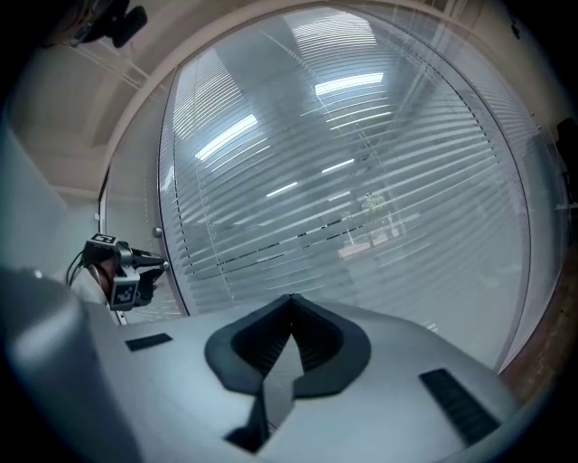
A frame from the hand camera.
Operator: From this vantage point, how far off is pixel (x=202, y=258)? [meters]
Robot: Roughly 0.304 meters.
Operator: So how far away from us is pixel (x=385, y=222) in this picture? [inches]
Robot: Depth: 8.2 inches.
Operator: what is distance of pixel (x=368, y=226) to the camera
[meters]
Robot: It's about 0.215 meters away.
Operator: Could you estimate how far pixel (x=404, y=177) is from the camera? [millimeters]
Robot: 196 millimeters, roughly.
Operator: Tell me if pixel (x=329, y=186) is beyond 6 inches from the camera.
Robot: yes
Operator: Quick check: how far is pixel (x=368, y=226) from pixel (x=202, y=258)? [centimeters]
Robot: About 37.0 centimeters, straight-line.
